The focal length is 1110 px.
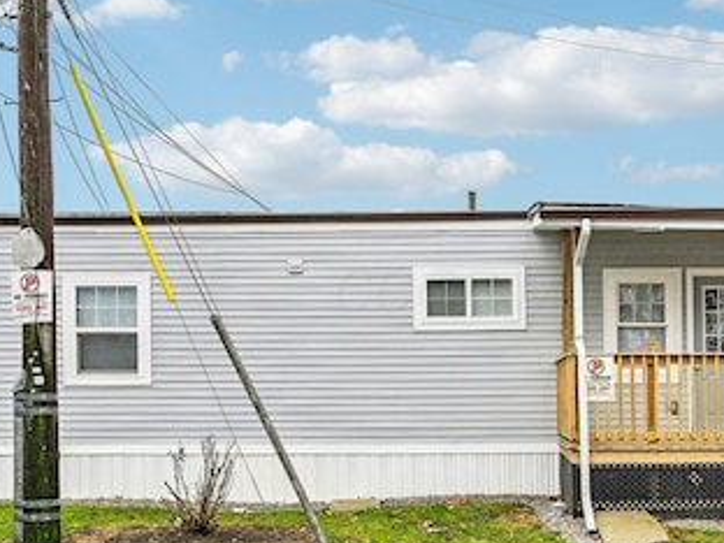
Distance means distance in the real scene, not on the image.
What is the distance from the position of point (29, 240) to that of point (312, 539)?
12.1 ft

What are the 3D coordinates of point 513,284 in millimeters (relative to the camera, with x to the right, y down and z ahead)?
(1846, 156, 13378)

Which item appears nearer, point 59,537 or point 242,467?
point 59,537

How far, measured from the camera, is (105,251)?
13971mm

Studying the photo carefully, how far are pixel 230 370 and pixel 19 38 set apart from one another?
5001 mm

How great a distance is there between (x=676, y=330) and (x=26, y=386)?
7.44 m

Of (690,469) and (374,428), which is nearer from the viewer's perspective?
(690,469)

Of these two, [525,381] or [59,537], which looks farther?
[525,381]

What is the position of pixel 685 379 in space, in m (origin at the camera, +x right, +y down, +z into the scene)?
(3.56, 1.19, 11.93)

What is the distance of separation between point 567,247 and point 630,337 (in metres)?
1.49

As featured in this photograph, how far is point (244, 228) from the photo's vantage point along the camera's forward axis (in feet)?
45.5

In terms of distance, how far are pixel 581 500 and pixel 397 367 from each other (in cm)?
308

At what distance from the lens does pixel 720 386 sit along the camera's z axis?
12177mm

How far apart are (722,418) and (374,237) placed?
4.65 m

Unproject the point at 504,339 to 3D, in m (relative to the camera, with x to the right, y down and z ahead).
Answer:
(1.73, 0.83, 13.37)

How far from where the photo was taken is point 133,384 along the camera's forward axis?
45.4 ft

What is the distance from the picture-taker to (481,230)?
13439 mm

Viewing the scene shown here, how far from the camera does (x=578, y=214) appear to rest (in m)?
12.0

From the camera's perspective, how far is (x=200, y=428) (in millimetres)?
13764

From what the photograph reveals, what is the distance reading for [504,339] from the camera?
13372mm

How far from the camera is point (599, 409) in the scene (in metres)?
12.3
